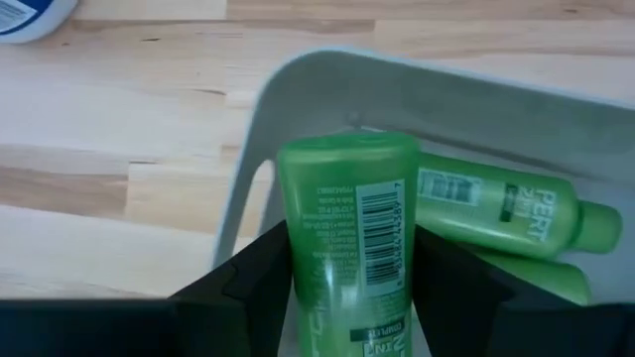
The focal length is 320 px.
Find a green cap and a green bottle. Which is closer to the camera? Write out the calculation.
Green cap: at (596, 239), depth ≈ 13.4 cm
Green bottle: at (347, 173), depth ≈ 7.8 cm
Compare the depths: 7.8 < 13.4
Answer: green bottle
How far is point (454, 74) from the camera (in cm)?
9.8
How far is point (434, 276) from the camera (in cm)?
8.2
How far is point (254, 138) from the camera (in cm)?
11.7
